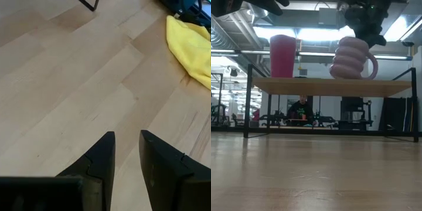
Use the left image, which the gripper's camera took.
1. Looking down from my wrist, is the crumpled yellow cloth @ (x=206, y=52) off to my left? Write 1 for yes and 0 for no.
0
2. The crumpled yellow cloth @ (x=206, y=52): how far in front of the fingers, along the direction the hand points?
35.1 centimetres along the approach axis.
